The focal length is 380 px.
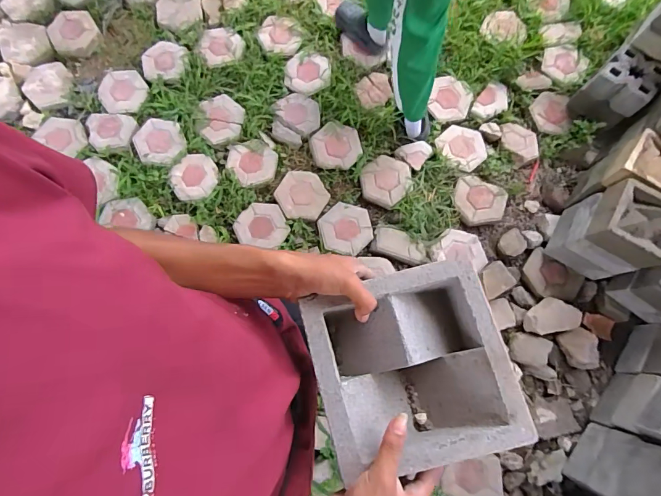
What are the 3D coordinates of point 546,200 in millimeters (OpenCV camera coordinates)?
(855, -189, 1618)

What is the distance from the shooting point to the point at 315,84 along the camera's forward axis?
164.4cm

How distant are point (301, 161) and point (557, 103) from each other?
1157mm

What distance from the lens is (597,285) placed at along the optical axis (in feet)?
5.060

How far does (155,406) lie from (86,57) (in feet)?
6.280

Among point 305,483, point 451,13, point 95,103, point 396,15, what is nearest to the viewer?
point 305,483

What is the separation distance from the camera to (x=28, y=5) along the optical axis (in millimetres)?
1574

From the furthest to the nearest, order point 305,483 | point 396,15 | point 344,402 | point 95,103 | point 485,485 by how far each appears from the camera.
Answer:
1. point 95,103
2. point 485,485
3. point 396,15
4. point 305,483
5. point 344,402

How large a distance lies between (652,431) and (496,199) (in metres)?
0.866

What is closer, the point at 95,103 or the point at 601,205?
the point at 601,205

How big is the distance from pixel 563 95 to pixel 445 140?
1.943 feet

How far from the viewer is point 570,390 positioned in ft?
4.854

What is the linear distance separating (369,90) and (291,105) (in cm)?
33.9

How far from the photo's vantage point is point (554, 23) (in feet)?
6.019

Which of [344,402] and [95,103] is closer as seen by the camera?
[344,402]

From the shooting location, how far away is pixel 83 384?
172 mm

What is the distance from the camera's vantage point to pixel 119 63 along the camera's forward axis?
1.602 meters

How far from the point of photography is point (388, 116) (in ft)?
5.376

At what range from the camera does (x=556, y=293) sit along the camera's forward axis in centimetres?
147.9

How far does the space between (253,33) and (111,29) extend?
63.2cm

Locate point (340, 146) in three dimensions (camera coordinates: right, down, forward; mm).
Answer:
(33, -414, 1572)

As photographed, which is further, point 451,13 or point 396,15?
point 451,13

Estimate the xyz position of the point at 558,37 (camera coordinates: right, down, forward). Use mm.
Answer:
(1027, -956, 1837)
